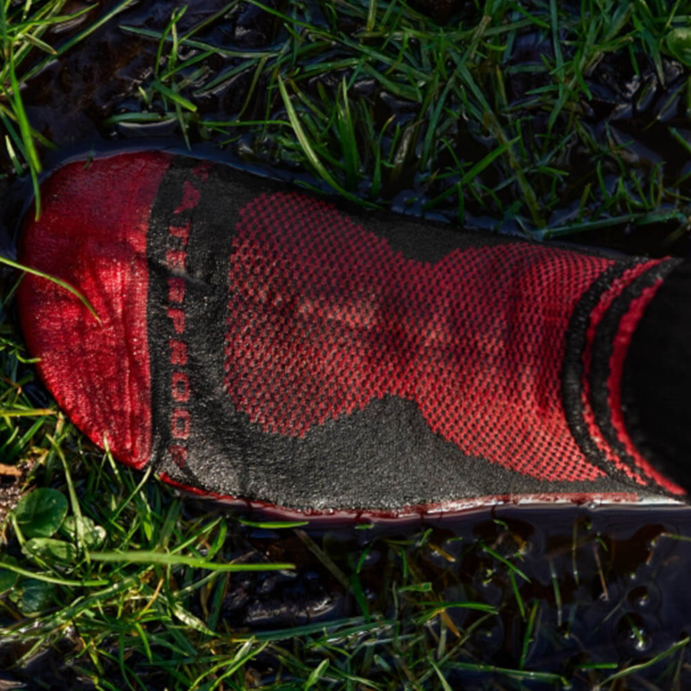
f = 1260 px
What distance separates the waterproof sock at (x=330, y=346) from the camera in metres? 0.363 meters.
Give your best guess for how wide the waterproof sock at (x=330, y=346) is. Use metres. 0.088 meters.
